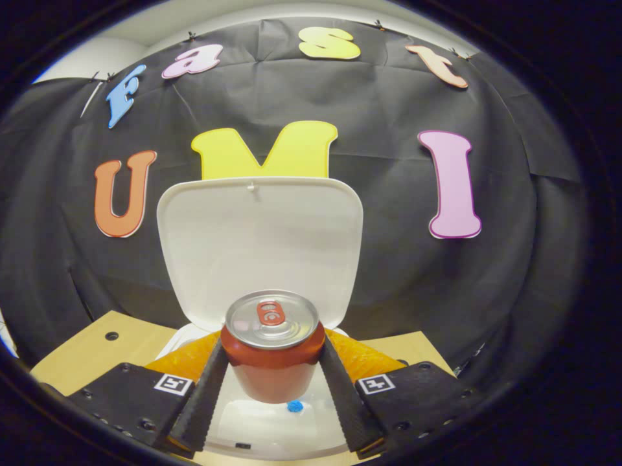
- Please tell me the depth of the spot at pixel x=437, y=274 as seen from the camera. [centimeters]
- 46.0 cm
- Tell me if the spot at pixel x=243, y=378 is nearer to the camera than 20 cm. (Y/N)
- Y
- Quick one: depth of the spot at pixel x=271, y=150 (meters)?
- 0.427 m
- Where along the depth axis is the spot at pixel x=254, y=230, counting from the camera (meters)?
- 0.178 m
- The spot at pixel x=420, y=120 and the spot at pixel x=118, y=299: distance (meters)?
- 1.173 m
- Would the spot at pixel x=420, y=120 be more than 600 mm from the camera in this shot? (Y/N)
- N
